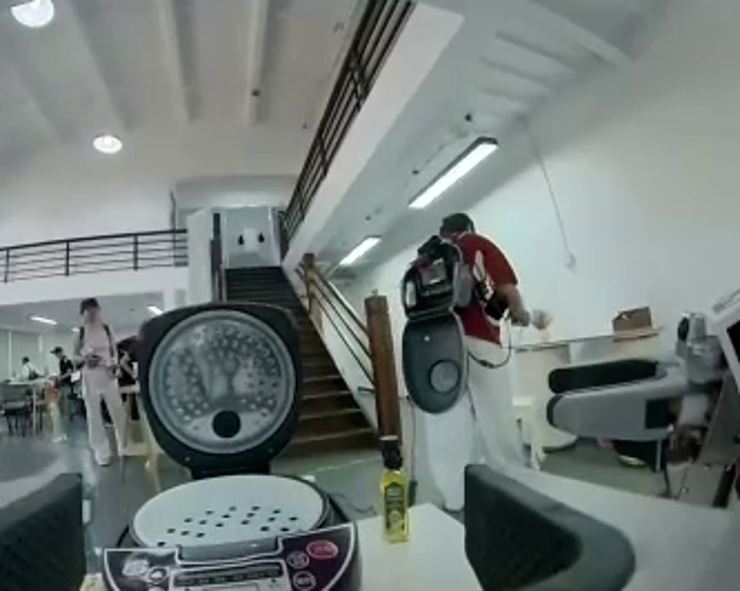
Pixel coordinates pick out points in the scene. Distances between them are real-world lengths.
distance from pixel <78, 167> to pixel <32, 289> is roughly 2.55 meters
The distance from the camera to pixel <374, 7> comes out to 2.47 meters.
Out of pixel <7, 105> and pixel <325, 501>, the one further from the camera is pixel <7, 105>.
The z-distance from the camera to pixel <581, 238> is 2.44 meters.
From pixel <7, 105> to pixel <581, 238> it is 7.66 meters.
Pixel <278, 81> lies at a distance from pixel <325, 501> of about 6.84 meters.
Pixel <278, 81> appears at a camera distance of 5.50 meters.
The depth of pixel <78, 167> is 4.63 meters.
